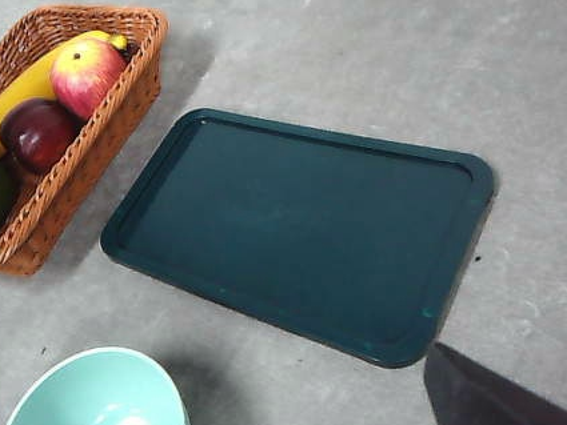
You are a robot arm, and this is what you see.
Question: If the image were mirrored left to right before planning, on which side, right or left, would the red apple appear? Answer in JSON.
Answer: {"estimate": "right"}

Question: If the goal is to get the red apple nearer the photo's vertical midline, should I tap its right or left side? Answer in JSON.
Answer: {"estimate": "left"}

